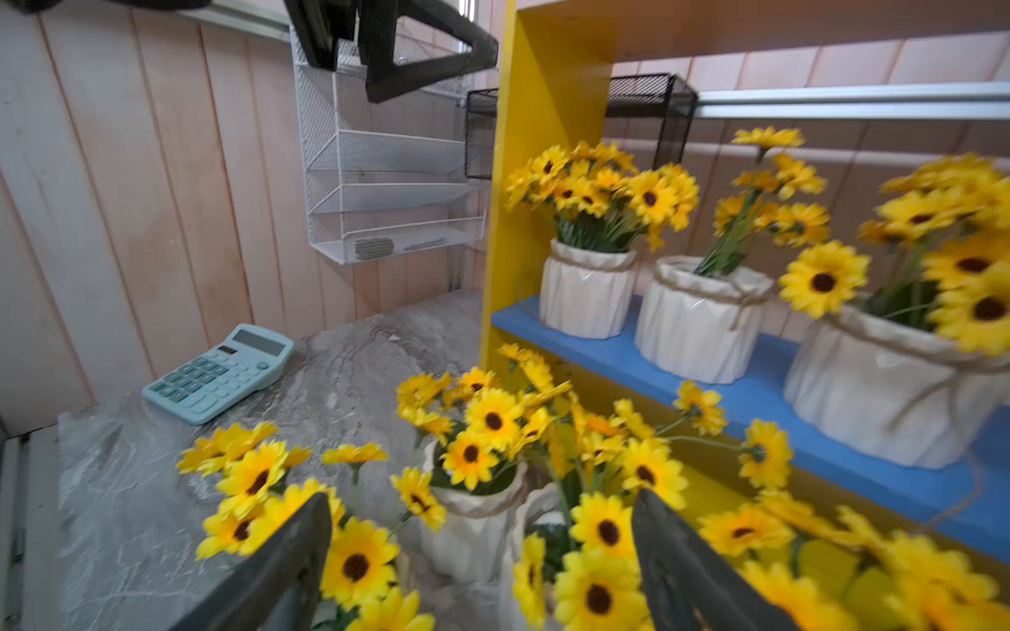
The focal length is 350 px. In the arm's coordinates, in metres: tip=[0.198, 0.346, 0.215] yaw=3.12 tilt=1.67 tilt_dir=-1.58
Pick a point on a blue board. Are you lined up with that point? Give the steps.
Blue board: at (885, 476)
Going straight down, the gripper lands: below the picture
Offset right in the picture ≈ 0.248 m
Offset up in the picture ≈ 0.100 m
Picture right, in the arm's axes = (cos(yaw), sin(yaw)) = (cos(3.12), sin(3.12)) = (-1.000, 0.022)
Picture up, in the arm's axes = (-sin(yaw), cos(yaw)) = (-0.022, -1.000)
Move = offset right × picture right + offset up × picture up = 0.248 × (-1.000, 0.022) + 0.100 × (-0.022, -1.000) = (-0.250, -0.095) m
Goal = tip + move = (0.198, 0.346) + (-0.250, -0.095) = (-0.052, 0.251) m
Length of the move = √((-0.250)² + (-0.095)²) = 0.267 m
Lined up (within 0.02 m)? 0.267 ≥ 0.02, so no
